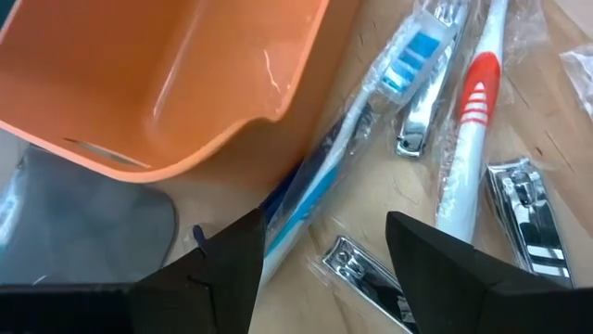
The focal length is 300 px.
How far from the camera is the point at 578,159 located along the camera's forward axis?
0.114 meters

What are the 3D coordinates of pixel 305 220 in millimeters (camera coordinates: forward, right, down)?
(147, 3, 25)

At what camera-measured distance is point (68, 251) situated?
0.643 ft

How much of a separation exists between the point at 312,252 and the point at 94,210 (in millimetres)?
152

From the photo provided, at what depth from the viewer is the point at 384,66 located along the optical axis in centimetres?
13.2

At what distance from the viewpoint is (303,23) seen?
17.5cm

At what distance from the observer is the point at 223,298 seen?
0.065 metres

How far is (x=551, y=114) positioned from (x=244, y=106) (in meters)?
0.146

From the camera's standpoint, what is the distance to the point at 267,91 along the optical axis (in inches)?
6.79

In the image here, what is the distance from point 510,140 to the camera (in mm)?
124

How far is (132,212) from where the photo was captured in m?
0.187

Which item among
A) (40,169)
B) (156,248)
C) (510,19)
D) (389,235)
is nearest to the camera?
(389,235)

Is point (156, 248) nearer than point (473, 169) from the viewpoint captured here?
No

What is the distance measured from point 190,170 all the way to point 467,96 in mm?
118

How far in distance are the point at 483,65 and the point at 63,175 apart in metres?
0.268

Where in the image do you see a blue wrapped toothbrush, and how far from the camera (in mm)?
[324, 172], 145 mm

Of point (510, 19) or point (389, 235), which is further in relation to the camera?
point (510, 19)

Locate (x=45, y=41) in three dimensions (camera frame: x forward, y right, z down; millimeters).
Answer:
(149, -127, -65)
